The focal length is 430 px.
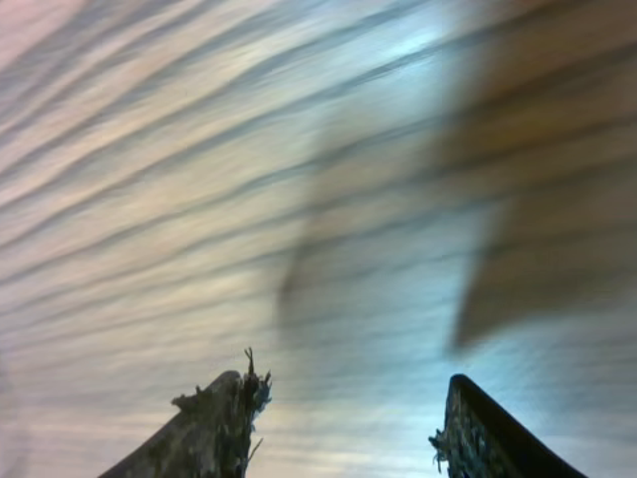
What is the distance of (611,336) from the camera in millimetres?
84

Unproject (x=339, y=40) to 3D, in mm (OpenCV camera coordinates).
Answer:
(4, -35, 75)

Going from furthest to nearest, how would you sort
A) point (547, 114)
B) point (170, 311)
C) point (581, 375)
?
1. point (170, 311)
2. point (581, 375)
3. point (547, 114)

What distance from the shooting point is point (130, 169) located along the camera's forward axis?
10.1cm

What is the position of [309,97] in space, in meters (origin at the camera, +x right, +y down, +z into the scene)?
(-0.001, -0.027, 0.081)

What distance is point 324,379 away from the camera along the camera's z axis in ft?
0.372

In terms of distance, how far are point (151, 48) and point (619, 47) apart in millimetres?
83

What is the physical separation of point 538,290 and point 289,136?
0.193 ft

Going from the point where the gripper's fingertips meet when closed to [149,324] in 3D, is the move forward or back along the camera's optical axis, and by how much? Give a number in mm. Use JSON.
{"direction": "forward", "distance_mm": 29}

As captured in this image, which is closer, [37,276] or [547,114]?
[547,114]

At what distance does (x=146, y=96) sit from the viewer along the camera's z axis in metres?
0.092

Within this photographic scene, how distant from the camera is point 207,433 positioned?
0.068 meters

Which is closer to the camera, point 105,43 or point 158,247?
point 105,43

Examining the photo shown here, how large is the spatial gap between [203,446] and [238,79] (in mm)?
65

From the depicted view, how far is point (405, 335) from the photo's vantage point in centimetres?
9.9

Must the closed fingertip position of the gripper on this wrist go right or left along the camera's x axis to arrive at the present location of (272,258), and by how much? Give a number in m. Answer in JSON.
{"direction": "left", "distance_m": 0.018}

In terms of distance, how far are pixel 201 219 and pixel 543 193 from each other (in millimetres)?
73

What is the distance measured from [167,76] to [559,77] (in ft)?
0.239

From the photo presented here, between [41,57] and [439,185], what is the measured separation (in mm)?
88

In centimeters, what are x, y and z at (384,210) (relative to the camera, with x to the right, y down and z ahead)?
(1.3, -0.6, 8.7)

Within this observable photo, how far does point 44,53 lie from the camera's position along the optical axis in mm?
95

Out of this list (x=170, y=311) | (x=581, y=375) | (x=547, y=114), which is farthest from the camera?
(x=170, y=311)

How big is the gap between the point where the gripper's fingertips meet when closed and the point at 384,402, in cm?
2.0

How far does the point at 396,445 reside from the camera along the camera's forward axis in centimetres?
11.7

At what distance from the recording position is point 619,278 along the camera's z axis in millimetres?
78

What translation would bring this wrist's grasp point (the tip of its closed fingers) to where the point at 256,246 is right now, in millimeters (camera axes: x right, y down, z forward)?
(-22, -33, 6)

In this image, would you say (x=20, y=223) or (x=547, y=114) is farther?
(x=20, y=223)
